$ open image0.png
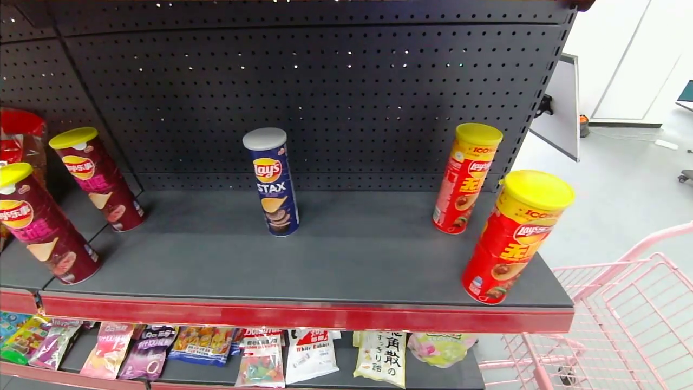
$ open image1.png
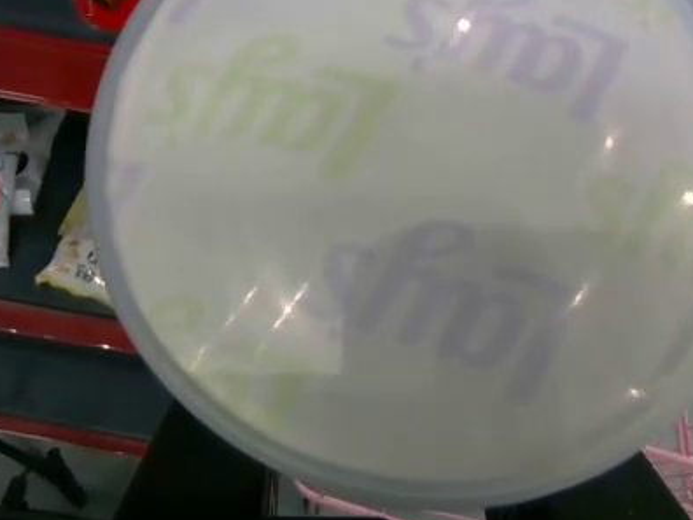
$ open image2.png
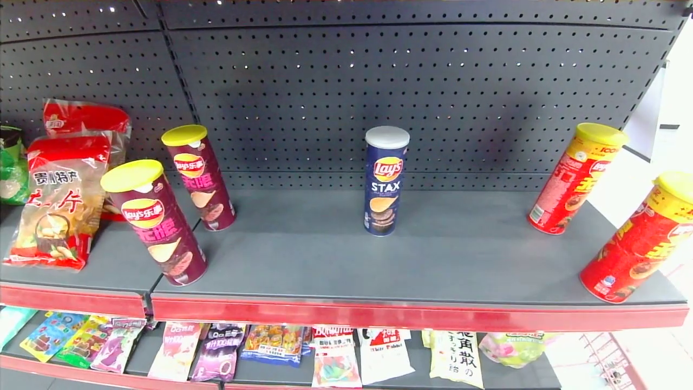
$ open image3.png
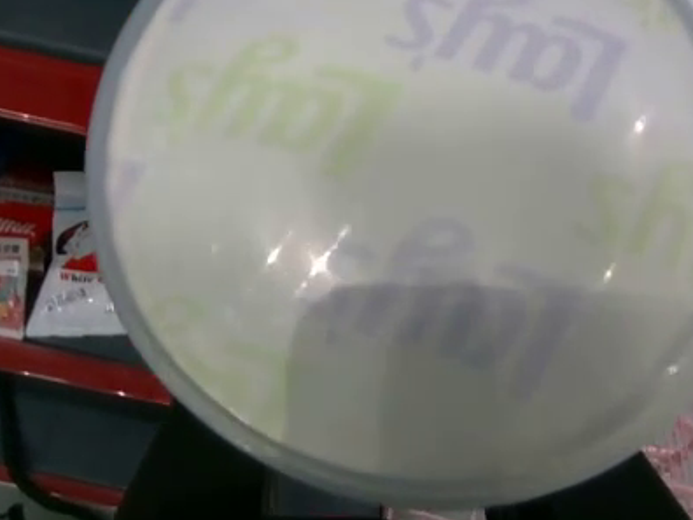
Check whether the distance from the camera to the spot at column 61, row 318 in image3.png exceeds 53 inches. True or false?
false
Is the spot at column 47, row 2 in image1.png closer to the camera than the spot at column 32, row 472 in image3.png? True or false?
true
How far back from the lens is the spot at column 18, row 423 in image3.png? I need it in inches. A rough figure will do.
38
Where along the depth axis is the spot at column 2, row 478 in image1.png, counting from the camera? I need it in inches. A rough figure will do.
39
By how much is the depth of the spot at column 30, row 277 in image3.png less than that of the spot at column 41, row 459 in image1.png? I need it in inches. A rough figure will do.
13
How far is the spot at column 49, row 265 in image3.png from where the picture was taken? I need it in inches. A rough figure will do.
28
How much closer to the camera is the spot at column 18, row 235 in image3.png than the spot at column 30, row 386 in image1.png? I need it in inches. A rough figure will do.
13
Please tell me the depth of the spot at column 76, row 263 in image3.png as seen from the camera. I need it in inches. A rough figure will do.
27
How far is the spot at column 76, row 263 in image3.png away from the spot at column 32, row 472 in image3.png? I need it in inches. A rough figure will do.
19
